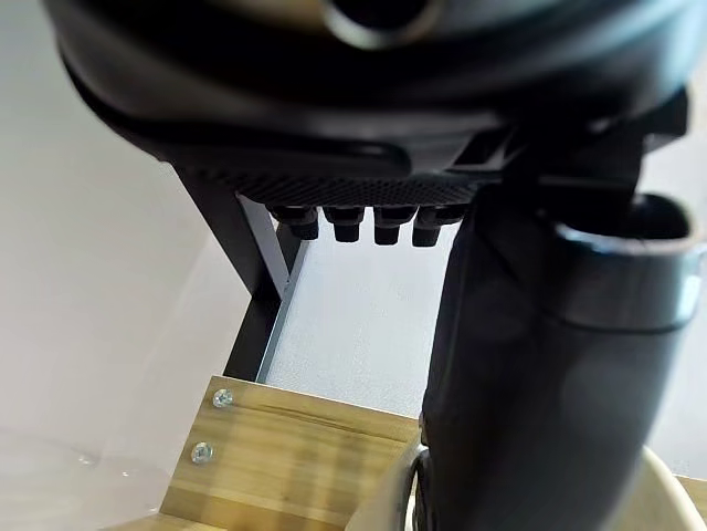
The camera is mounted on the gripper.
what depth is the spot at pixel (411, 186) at Approx. 6.1 centimeters.
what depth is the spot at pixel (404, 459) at Approx. 7.2 centimeters.
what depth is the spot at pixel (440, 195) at Approx. 6.4 centimeters.
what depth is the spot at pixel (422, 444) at Approx. 7.2 centimeters.
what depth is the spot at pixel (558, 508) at Approx. 5.6 centimeters.
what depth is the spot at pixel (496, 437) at Approx. 4.9 centimeters.
